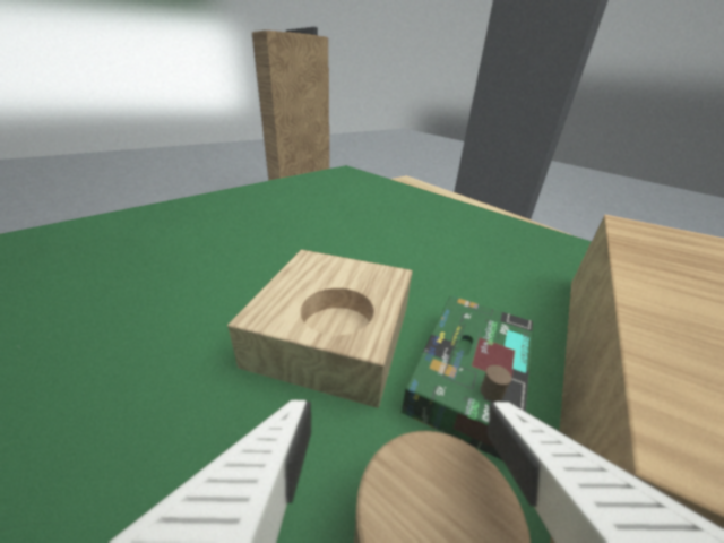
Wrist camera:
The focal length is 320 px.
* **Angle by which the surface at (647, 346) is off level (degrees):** 0°
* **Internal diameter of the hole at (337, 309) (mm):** 35 millimeters
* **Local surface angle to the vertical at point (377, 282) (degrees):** 90°
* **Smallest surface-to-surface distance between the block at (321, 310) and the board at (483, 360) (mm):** 10 millimeters
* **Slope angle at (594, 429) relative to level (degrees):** 90°
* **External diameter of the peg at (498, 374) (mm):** 9 millimeters
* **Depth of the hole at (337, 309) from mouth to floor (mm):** 14 millimeters
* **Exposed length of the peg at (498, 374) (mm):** 11 millimeters
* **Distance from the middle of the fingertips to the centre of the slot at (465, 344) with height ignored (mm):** 66 millimeters
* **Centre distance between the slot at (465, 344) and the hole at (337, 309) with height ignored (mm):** 62 millimeters
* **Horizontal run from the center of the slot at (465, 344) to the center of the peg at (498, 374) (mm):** 26 millimeters
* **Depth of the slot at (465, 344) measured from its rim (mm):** 4 millimeters
